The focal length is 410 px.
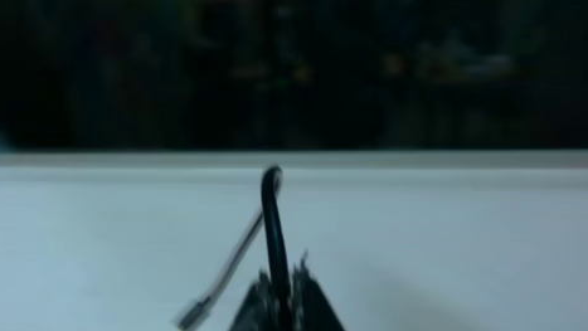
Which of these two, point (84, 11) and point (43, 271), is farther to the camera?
point (43, 271)

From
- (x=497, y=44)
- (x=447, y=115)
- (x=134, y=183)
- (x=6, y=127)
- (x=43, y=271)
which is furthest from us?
(x=43, y=271)

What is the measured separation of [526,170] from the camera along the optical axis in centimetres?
50.1

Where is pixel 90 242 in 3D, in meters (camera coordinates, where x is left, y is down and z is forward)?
(0.336, 0.126, 0.655)

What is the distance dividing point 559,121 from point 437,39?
183 mm

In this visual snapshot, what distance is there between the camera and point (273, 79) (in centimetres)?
55.1

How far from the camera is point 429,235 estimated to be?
556mm

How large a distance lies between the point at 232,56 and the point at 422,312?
0.46 m

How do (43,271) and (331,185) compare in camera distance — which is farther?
(43,271)

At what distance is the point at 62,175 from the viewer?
24.11 inches

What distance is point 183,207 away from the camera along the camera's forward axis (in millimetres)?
599

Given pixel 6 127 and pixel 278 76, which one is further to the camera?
pixel 6 127

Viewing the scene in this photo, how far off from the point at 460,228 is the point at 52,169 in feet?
1.97

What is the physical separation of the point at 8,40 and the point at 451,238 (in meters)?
0.70

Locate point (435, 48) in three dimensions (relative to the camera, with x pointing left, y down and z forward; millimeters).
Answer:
(-173, -144, 509)

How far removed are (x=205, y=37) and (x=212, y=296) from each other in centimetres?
40.3

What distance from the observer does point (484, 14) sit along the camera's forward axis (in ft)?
1.61

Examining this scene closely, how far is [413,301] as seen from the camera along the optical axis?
604 millimetres

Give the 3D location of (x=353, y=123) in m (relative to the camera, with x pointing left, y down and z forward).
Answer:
(-0.079, -0.056, 0.558)

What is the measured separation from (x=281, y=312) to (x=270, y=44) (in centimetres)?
49.6

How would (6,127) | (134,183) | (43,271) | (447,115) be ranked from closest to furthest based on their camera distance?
(447,115) < (134,183) < (6,127) < (43,271)

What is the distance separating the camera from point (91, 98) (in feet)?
1.98

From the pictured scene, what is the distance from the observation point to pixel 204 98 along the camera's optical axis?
57.7cm
